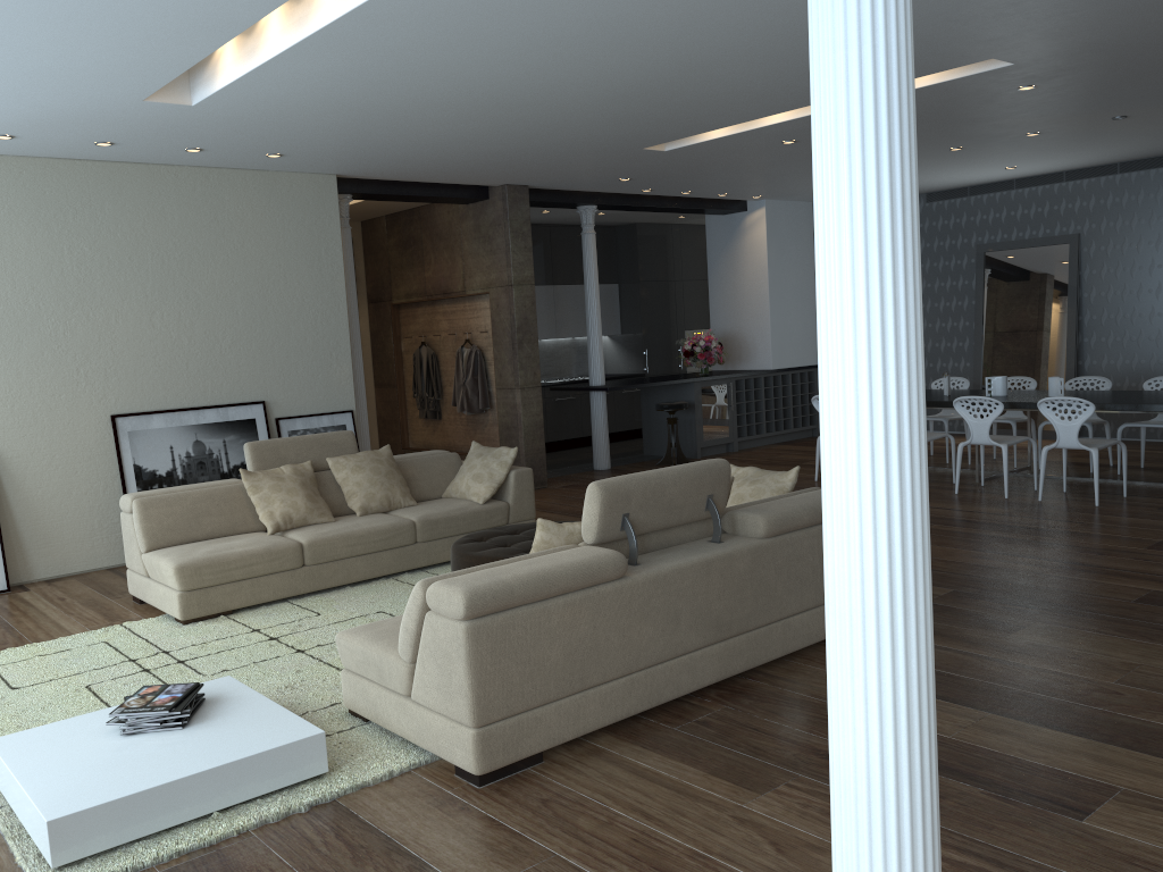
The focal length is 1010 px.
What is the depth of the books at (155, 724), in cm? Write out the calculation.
Edge pixels: (120, 730), (188, 721)
Real size ≈ 25.8 cm
Size in the image = √((188 − 120)² + (730 − 721)²) = 69 px
Depth = focal length × real size ÷ size in the image = 1010 × 25.8 ÷ 69 = 377.7 cm
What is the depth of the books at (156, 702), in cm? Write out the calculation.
Edge pixels: (111, 718), (202, 685)
Real size ≈ 36.5 cm
Size in the image = √((202 − 111)² + (718 − 685)²) = 97 px
Depth = focal length × real size ÷ size in the image = 1010 × 36.5 ÷ 97 = 380.1 cm
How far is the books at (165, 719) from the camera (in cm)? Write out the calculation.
Edge pixels: (121, 732), (205, 699)
Real size ≈ 33.8 cm
Size in the image = √((205 − 121)² + (732 − 699)²) = 90 px
Depth = focal length × real size ÷ size in the image = 1010 × 33.8 ÷ 90 = 379.3 cm
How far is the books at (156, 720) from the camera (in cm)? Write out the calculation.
Edge pixels: (121, 731), (199, 702)
Real size ≈ 31.1 cm
Size in the image = √((199 − 121)² + (731 − 702)²) = 83 px
Depth = focal length × real size ÷ size in the image = 1010 × 31.1 ÷ 83 = 378.4 cm
